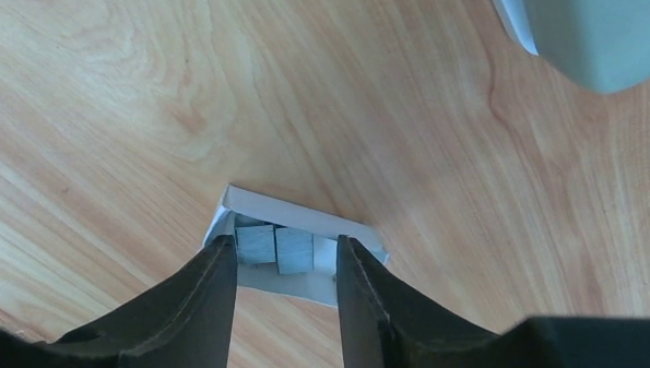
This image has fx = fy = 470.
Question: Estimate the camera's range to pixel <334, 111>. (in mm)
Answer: Estimated at 139 mm.

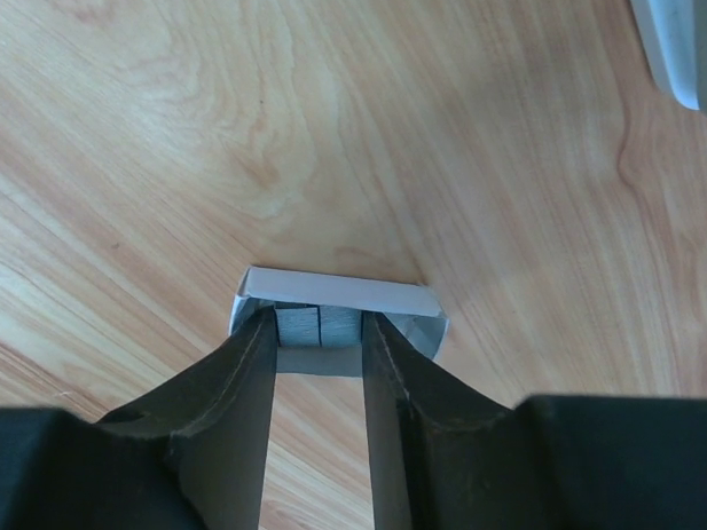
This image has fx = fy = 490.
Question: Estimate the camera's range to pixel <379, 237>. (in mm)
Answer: Estimated at 136 mm.

